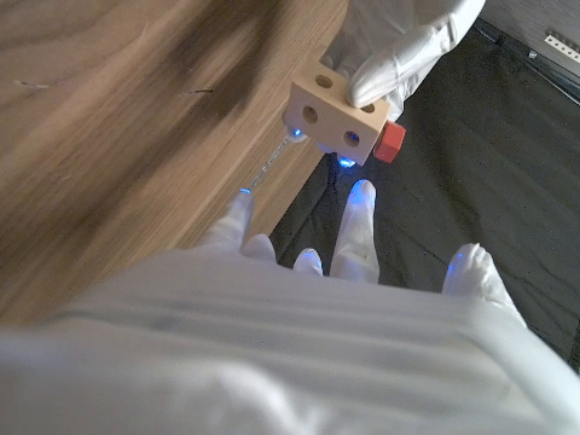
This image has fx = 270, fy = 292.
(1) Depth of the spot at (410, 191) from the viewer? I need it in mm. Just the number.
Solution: 705
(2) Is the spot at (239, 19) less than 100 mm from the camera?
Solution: No
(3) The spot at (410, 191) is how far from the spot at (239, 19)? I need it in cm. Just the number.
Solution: 60.7
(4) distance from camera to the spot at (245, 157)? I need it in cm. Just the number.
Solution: 36.4
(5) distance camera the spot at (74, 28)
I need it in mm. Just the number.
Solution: 148
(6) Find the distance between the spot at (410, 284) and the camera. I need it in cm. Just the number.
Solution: 63.2
